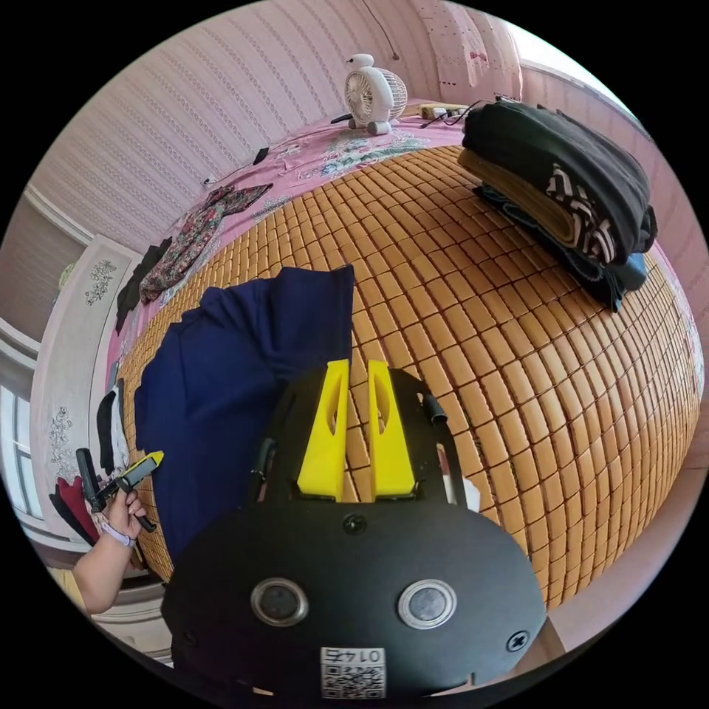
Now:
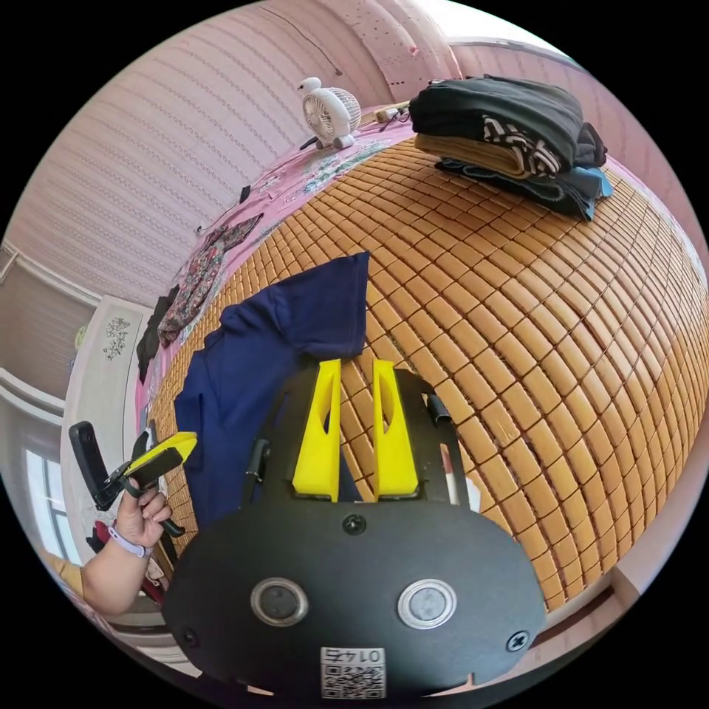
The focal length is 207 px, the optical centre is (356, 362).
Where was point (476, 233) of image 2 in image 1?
[496, 291]
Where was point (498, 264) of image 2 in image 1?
[508, 336]
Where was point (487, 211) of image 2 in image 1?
[515, 266]
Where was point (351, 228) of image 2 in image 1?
[361, 236]
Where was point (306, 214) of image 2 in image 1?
[317, 201]
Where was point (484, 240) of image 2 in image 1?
[501, 302]
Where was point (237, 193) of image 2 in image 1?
[254, 152]
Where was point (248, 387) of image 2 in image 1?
[218, 387]
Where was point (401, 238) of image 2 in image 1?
[413, 268]
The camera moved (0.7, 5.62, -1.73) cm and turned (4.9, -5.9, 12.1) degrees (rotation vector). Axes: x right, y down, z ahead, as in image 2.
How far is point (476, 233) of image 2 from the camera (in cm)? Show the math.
In image 1: (496, 291)
Lens distortion: too large to triangulate
Depth ≈ 18.1 cm
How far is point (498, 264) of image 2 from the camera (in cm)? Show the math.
In image 1: (508, 336)
Lens distortion: too large to triangulate
Depth ≈ 16.2 cm
